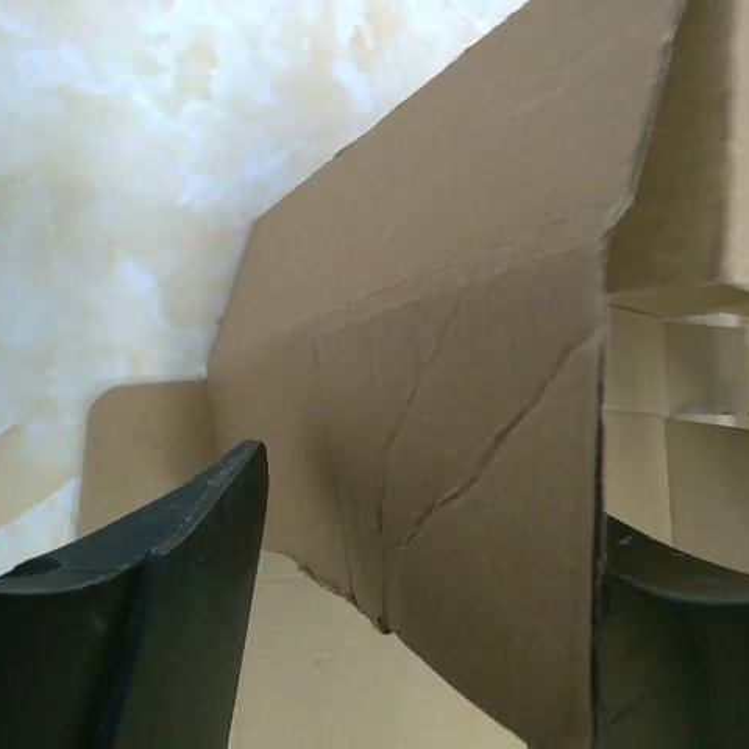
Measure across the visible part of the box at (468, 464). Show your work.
Physical span: about 12.3 cm
Endpoints: (468, 52), (468, 696)
Span in the image = 696 - 52 = 644 px
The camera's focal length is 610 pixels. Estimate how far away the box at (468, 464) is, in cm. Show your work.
Distance = focal length * physical span / span in the image = 610 * 12.3 / 644 = 11.7 cm
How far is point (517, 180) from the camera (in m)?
0.09
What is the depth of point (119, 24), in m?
0.22
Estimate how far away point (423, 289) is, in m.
0.11
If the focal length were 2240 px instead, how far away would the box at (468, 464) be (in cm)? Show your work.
Distance = focal length * physical span / span in the image = 2240 * 12.3 / 644 = 42.8 cm
